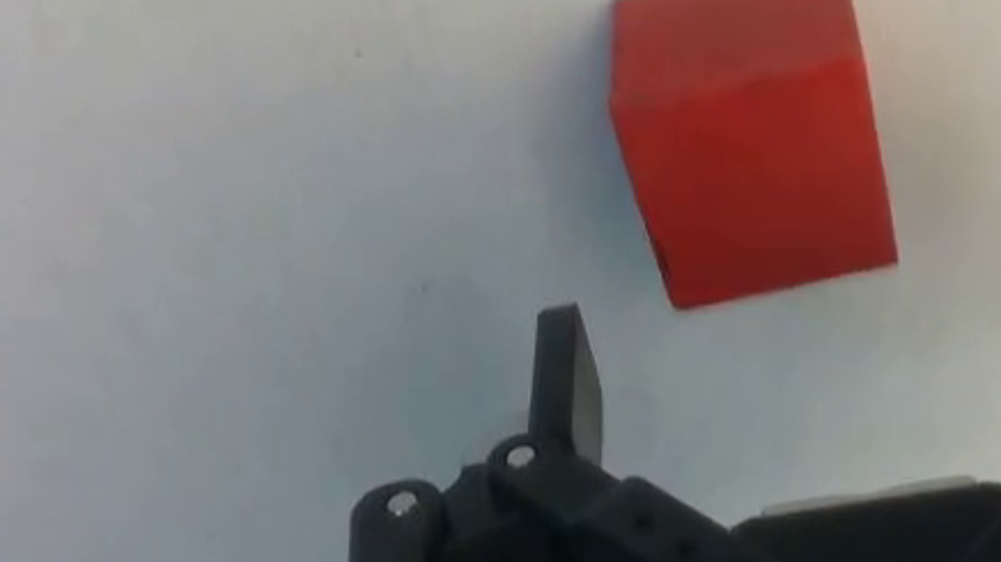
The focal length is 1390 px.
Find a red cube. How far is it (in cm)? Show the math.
Pixel: (740, 92)
Endpoints: (622, 155), (869, 101)
Size in pixels = √((869 - 622)² + (155 - 101)²) = 253 px
Real size ≈ 4.8 cm
Depth = focal length · real size / size in pixels = 1390 · 4.8 / 253 = 26.4 cm
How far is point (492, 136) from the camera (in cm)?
32.3
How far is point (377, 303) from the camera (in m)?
0.35
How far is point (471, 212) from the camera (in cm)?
33.6
